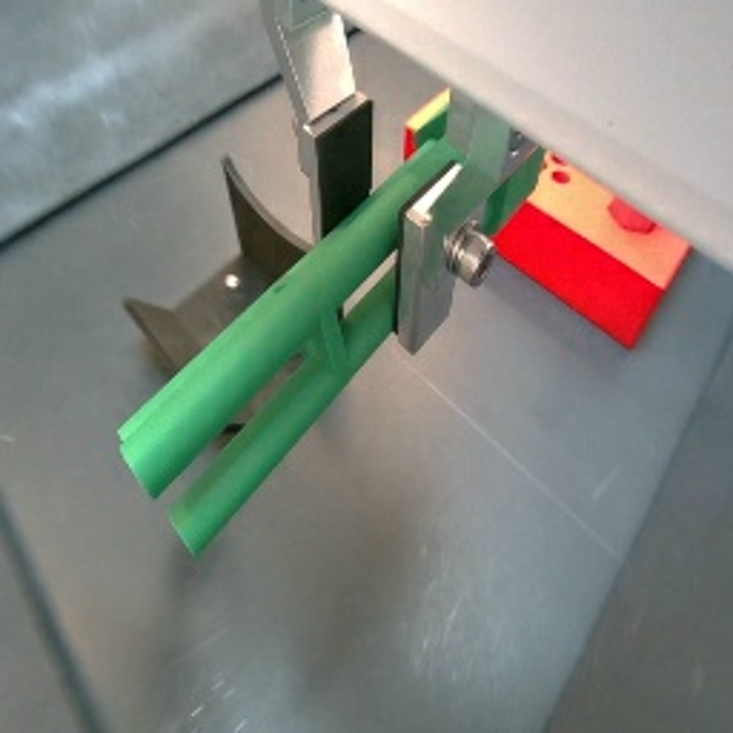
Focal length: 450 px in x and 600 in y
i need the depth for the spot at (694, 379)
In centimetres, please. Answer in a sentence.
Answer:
The distance between the lens and the spot at (694, 379) is 32.2 centimetres.
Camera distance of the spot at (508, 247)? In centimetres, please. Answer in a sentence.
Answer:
The camera sees the spot at (508, 247) at a depth of 37.7 centimetres.
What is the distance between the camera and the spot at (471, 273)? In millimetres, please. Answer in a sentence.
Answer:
From where the picture was taken, the spot at (471, 273) is about 122 millimetres away.
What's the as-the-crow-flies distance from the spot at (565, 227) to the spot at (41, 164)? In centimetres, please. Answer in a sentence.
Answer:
The spot at (565, 227) and the spot at (41, 164) sit about 46.4 centimetres from each other.
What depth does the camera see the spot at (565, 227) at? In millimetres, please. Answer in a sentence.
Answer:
The camera sees the spot at (565, 227) at a depth of 331 millimetres.
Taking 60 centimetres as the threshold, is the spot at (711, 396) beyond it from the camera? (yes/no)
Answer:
No
